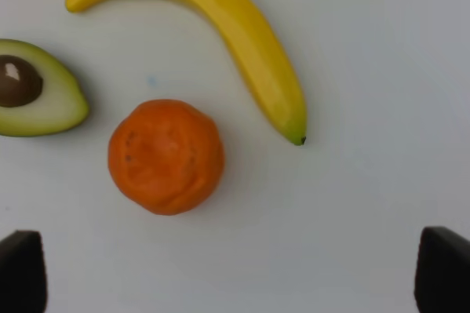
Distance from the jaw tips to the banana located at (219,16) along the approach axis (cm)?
22.4
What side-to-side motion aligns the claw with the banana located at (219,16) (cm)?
0.4 to the left
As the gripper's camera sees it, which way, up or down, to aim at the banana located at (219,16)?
up
